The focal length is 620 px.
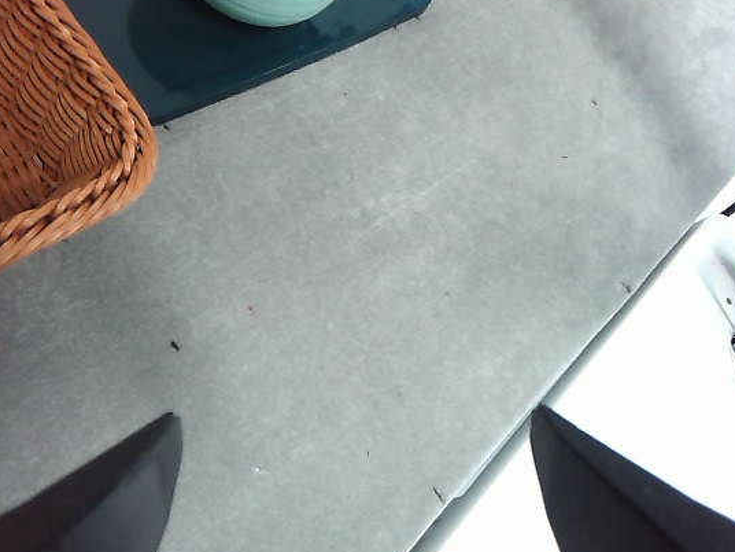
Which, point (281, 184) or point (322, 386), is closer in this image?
point (322, 386)

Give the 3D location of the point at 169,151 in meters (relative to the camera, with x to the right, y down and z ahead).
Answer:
(-0.108, -0.068, 0.338)

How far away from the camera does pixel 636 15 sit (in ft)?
1.925

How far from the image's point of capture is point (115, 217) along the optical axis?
0.313 m

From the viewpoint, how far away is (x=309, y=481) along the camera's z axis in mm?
309

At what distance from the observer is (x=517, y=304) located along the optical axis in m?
0.405

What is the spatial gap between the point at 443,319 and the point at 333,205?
95 millimetres

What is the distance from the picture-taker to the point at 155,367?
29.7 cm

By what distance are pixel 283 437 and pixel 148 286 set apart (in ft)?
0.330

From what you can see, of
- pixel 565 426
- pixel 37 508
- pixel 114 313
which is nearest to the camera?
pixel 37 508

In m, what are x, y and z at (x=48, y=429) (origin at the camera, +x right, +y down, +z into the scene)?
(-0.138, 0.066, 0.269)

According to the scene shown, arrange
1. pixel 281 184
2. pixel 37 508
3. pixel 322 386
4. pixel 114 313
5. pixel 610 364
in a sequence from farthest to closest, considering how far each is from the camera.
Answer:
1. pixel 610 364
2. pixel 281 184
3. pixel 322 386
4. pixel 114 313
5. pixel 37 508

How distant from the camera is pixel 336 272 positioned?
35.7cm

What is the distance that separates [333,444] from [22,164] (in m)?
0.204

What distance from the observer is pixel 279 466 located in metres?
0.306

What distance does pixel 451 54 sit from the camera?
0.462 m

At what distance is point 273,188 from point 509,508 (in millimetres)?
224

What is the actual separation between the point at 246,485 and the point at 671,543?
24.8 centimetres

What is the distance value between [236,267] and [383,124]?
14.7 centimetres

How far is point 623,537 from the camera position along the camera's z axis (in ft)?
0.286

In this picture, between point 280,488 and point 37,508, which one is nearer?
point 37,508

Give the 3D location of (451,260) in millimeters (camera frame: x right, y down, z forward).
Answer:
(53, -10, 395)

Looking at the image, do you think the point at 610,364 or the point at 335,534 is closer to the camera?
the point at 335,534
